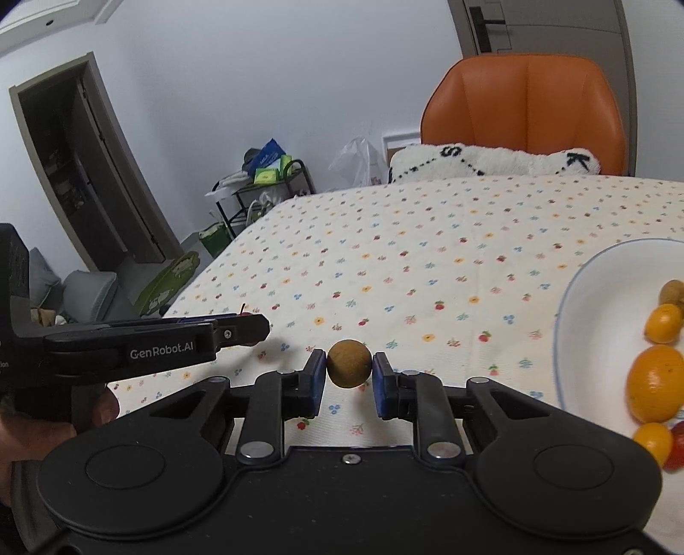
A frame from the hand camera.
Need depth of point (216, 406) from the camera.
About 7.5 centimetres.
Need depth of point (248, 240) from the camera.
About 42.4 centimetres.
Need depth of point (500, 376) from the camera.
About 16.5 centimetres.
